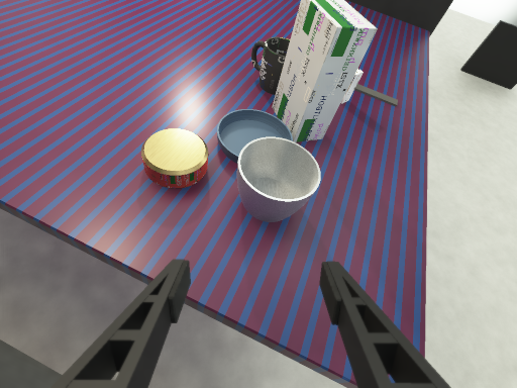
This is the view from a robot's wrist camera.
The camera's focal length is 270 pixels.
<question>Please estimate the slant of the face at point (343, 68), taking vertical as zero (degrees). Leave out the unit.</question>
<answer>0</answer>
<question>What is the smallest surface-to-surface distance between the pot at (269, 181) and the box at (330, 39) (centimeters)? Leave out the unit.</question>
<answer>8</answer>
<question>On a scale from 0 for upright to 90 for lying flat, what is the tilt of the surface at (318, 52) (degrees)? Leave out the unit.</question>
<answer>0</answer>
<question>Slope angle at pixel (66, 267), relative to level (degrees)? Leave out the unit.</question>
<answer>0</answer>
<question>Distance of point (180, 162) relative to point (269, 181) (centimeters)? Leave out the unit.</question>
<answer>13</answer>
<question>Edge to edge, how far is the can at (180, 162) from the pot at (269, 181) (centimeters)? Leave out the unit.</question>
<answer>5</answer>
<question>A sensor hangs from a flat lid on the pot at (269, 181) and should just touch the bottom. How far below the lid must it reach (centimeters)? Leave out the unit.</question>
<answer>6</answer>
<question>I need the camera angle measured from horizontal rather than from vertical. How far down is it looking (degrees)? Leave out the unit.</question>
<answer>52</answer>
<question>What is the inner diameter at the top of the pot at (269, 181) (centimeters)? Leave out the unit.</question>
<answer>10</answer>
